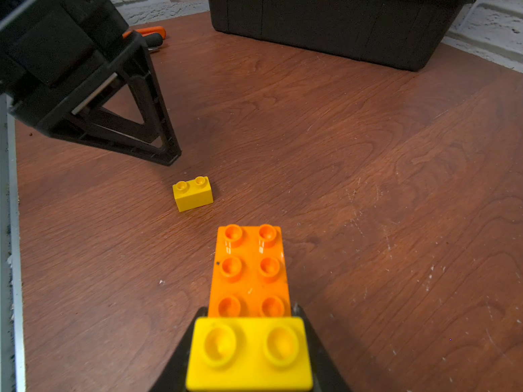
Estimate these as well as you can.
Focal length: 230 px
**Question:** Report the point-to-point distance between the loose small yellow lego brick seen at x=192, y=193 and the carrot seen at x=249, y=269. Roughly is fine.
**Answer:** 4 inches

**Question:** Between the loose small yellow lego brick and the carrot, which is further from where the shot was taken?
**Answer:** the loose small yellow lego brick

